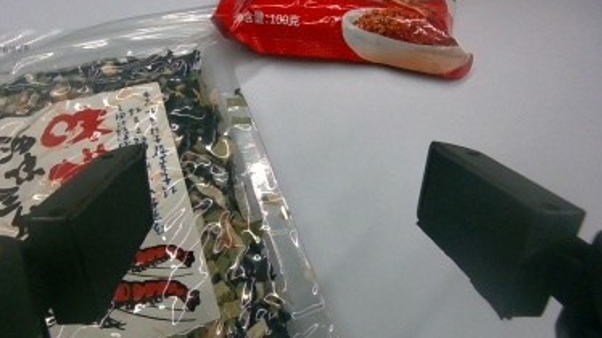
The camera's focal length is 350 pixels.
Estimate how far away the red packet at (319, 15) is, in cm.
20.1
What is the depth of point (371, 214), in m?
0.154
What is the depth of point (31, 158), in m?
0.151
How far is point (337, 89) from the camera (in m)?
0.193
